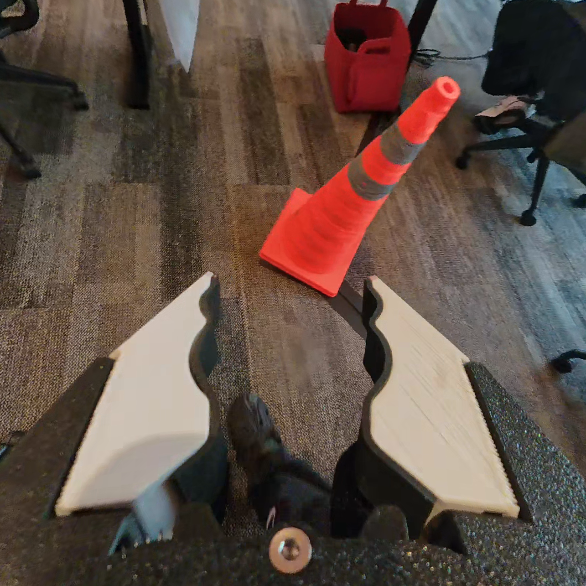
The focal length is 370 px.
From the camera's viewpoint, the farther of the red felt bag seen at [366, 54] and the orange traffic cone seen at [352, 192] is the red felt bag.
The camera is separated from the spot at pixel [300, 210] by 114.3 centimeters.
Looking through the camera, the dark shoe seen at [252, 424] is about 94.9 centimeters away.
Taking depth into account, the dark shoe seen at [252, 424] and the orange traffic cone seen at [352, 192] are 64.5 centimeters apart.
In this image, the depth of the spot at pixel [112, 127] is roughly 148.2 centimeters.
